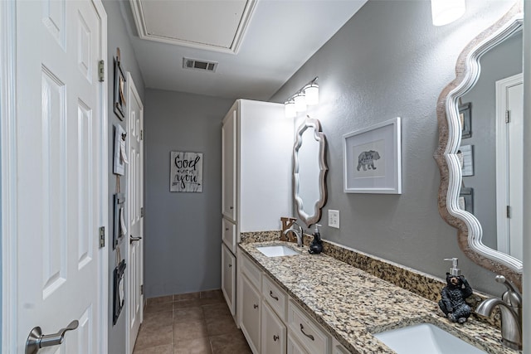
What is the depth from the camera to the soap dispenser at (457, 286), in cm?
104.7
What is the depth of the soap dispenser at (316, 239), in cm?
207.8
